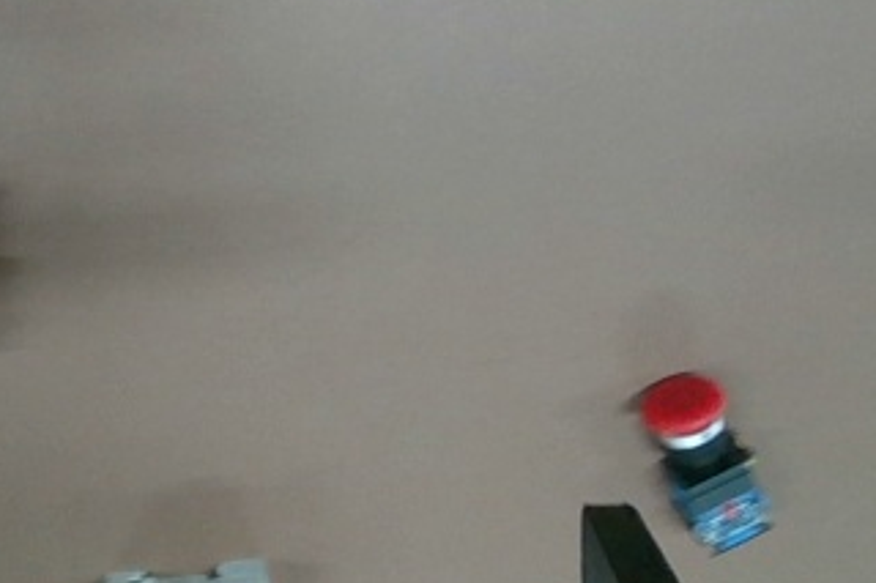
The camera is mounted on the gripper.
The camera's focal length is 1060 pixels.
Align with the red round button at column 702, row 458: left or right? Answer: right
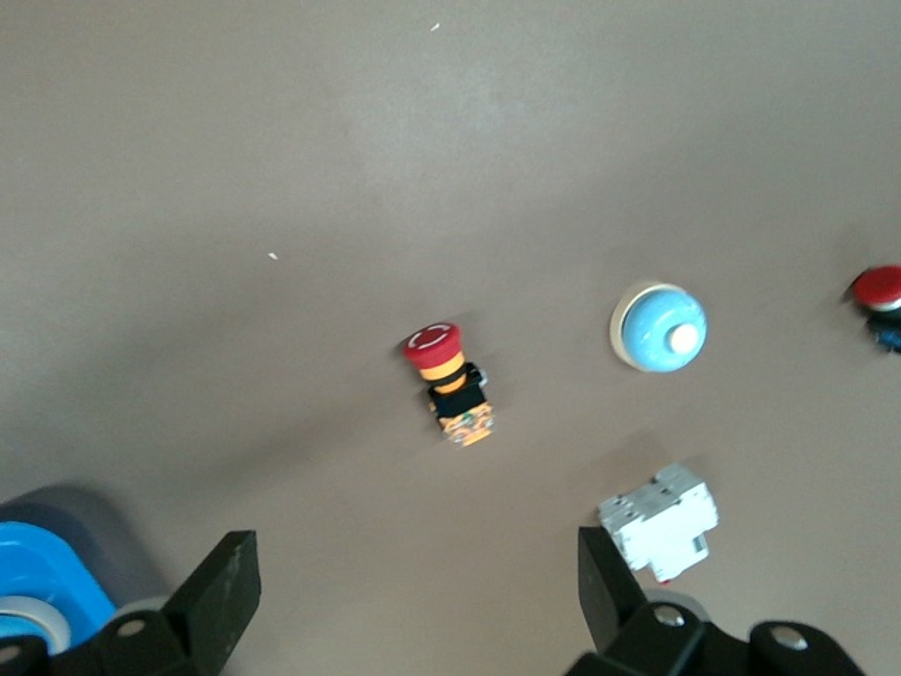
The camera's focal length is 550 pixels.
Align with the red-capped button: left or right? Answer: right
